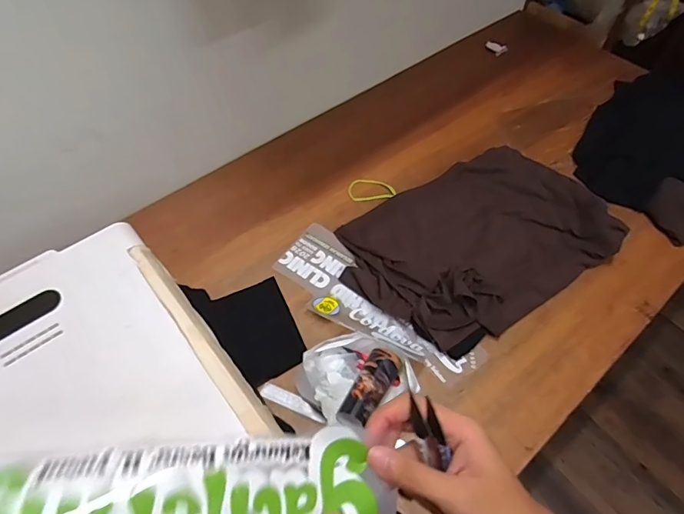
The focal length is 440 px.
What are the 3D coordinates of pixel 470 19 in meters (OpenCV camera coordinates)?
(0.443, -0.816, 1.528)

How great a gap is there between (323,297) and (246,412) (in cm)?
33.0

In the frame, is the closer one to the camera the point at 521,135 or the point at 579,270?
the point at 579,270

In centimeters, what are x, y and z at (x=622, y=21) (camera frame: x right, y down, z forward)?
(85.3, -71.7, 135.2)

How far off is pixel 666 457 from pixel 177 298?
1.674 m

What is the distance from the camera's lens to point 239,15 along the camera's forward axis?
102.6cm

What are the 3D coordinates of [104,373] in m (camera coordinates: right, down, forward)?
(-0.330, 0.162, 0.617)

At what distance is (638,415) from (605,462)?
0.238 meters

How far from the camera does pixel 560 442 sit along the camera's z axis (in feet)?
4.911

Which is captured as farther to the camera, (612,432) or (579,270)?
(612,432)

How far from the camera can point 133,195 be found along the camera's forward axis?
1164 mm

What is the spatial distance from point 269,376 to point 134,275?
10.89 inches

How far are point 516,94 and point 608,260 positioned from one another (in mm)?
542

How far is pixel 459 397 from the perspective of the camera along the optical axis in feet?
2.559

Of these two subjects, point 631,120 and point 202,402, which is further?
point 631,120

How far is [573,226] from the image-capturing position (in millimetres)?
948

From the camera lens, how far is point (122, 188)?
3.751 ft

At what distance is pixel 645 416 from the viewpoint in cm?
157.5

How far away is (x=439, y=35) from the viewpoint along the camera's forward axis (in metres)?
1.545

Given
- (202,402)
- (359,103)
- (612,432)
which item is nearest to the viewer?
(202,402)

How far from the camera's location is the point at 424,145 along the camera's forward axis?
113.5 centimetres

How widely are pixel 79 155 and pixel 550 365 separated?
1.144 meters

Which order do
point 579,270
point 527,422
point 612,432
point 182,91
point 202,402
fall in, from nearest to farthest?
point 202,402, point 527,422, point 579,270, point 182,91, point 612,432
